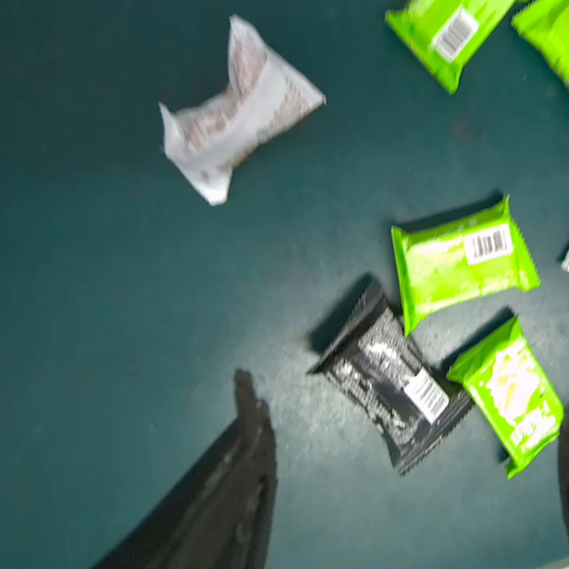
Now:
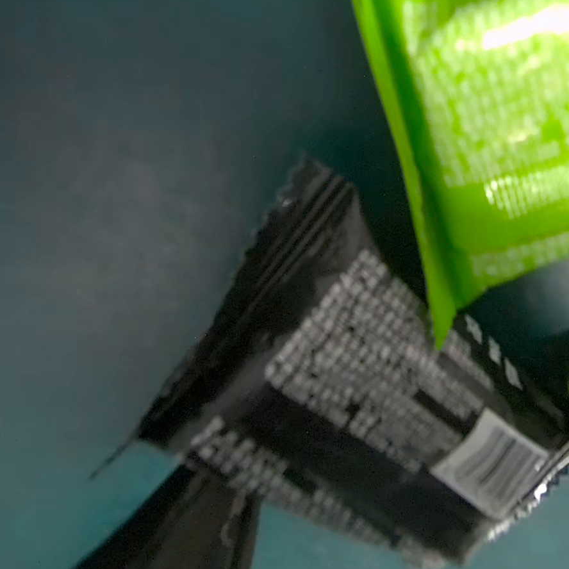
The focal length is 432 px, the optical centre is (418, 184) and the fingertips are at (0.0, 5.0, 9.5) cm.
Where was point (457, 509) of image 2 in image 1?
[412, 407]
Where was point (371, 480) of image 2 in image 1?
[385, 389]
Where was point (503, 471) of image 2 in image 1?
[428, 395]
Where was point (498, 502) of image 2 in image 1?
[426, 408]
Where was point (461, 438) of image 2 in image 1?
[414, 376]
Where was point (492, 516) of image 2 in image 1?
[424, 413]
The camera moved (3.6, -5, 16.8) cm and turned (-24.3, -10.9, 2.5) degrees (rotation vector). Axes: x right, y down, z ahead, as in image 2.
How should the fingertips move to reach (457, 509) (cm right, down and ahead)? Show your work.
In image 1: (412, 407)
Lens distortion: small
Corrected for the turn = (412, 407) rotated by (24.3, 10.9, -2.5) degrees = (497, 206)
Parallax in y = 206 - 509 = -303 px
Pixels from centre = 206 - 184 = 22 px
Depth = (focal length * move down - pixels from centre * move ahead) / parallax = (432 * (-5) - 22 * 16.8) / (-303) = (-2160 - 369.6) / (-303) = -2529.6 / (-303) = 8.3 cm
Right of the camera: about 0.7 cm
Down from the camera: about 5.9 cm
Offset = (right, down, depth) - fingertips = (0.7, 5.9, 8.3) - (0.0, 5.0, 9.5) = (0.7, 0.9, -1.2) cm
Would closing now pinch that exact spot? yes
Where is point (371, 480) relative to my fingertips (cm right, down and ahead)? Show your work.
In image 1: (385, 389)
Lens distortion: small
Corrected for the turn = (385, 389) rotated by (24.3, 10.9, -2.5) degrees = (472, 192)
Parallax in y = 192 - 480 = -288 px
Pixels from centre = 192 - 184 = 8 px
Depth = (focal length * move down - pixels from centre * move ahead) / parallax = (432 * (-5) - 8 * 16.8) / (-288) = (-2160 - 134.4) / (-288) = -2294.4 / (-288) = 8.0 cm
Right of the camera: about -0.9 cm
Down from the camera: about 5.1 cm
Offset = (right, down, depth) - fingertips = (-0.9, 5.1, 8.0) - (0.0, 5.0, 9.5) = (-0.9, 0.1, -1.5) cm
Would closing now pinch that exact spot? yes
